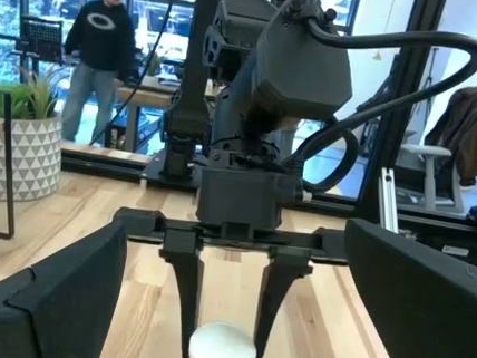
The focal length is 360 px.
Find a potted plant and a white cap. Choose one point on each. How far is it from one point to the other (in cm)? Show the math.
Potted plant: at (36, 118), depth ~ 53.1 cm
White cap: at (222, 348), depth ~ 23.8 cm
Offset across the image ~ 32.5 cm
Depth offset = 53.1 - 23.8 = 29.3 cm
Distance = sqrt(offset across the image**2 + depth offset**2) = sqrt(32.5**2 + 29.3**2) = 43.8 cm
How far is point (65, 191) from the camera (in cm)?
60.1
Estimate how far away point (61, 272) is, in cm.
7.2
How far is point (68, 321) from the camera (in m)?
0.072
